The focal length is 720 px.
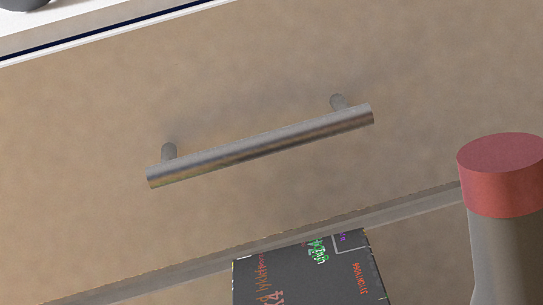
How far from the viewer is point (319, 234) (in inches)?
16.02

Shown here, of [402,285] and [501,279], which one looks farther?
[402,285]

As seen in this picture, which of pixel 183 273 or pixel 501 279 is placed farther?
pixel 183 273

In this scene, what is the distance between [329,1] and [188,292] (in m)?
0.175

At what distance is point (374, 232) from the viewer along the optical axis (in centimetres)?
40.1

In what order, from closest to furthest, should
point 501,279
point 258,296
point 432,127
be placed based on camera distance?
point 501,279, point 258,296, point 432,127

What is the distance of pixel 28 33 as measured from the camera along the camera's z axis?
34.9cm

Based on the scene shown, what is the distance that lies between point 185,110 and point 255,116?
0.035 m

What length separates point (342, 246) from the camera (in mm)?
328

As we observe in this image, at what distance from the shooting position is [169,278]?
0.405m

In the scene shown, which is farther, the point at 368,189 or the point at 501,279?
the point at 368,189

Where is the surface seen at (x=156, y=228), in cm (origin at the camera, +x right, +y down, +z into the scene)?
(-6.1, 4.0, 38.3)

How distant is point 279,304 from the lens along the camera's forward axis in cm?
30.0

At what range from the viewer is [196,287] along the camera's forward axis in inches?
15.70

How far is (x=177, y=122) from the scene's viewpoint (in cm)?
36.3

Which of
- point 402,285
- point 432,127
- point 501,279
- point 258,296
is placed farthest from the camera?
point 402,285

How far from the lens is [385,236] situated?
40.3cm

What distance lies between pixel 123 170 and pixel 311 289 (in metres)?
0.123

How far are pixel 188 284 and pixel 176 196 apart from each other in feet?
0.177

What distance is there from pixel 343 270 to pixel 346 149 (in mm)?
88

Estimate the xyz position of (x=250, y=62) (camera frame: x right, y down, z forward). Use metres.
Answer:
(-0.010, -0.044, 0.357)

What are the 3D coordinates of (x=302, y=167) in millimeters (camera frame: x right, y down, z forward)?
(16, 8, 381)
